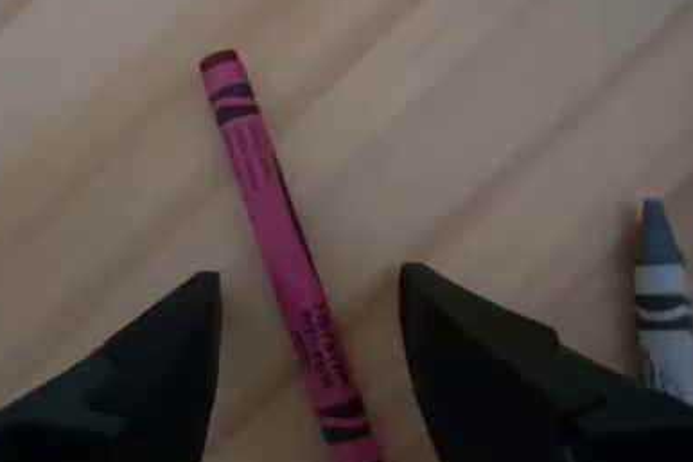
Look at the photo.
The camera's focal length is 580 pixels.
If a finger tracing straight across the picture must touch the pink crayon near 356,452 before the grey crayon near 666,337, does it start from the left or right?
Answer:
Left
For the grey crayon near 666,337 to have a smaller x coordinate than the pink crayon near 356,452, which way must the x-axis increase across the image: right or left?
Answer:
Left
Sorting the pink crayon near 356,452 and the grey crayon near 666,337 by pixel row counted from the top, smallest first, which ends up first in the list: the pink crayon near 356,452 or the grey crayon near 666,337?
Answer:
The grey crayon
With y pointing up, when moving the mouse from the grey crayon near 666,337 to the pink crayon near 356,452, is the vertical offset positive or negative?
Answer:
Negative
